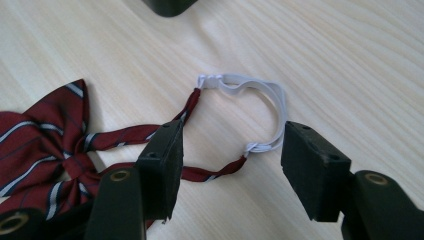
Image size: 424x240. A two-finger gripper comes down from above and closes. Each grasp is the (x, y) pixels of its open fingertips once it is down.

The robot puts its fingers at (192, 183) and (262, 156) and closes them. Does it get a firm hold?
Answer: No

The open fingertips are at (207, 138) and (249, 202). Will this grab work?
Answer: Yes

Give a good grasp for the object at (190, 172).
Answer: [[217, 134], [248, 197]]

